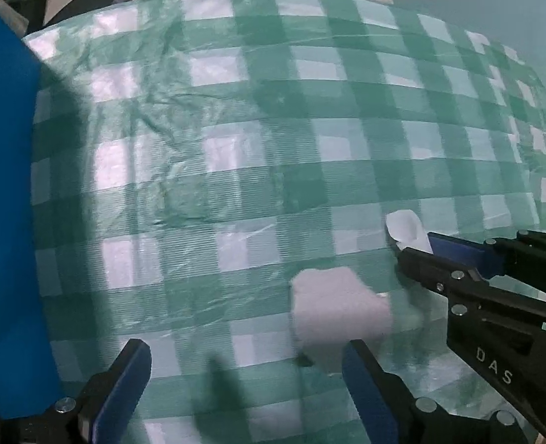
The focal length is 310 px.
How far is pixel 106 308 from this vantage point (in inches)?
6.16

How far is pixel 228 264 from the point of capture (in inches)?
6.76

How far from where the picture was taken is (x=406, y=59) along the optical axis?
0.684 feet

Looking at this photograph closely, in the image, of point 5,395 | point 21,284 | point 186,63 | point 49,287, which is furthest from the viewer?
point 186,63

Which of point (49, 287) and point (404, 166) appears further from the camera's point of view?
point (404, 166)

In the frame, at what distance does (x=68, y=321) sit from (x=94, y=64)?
6.89 inches

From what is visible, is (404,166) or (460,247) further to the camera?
(404,166)

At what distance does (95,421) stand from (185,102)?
174mm

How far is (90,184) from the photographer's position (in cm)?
16.1

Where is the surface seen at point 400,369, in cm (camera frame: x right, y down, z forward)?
(9.5, 10.2, 18.6)

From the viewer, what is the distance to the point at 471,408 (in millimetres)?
195

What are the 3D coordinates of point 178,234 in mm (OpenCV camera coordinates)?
(-54, 6, 168)

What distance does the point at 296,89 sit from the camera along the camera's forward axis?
7.42 inches

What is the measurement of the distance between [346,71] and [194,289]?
180mm

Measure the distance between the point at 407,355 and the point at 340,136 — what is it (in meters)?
0.16

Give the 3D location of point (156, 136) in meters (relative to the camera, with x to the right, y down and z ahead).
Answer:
(-0.069, -0.054, 0.170)

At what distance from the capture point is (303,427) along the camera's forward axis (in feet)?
0.56

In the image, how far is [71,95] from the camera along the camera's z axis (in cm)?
16.2

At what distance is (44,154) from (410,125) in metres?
0.26

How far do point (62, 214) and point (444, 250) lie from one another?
236 mm

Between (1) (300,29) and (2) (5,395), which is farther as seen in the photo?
(1) (300,29)

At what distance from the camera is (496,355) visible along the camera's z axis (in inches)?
3.12

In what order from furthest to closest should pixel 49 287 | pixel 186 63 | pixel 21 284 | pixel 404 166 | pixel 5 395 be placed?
1. pixel 404 166
2. pixel 186 63
3. pixel 49 287
4. pixel 21 284
5. pixel 5 395
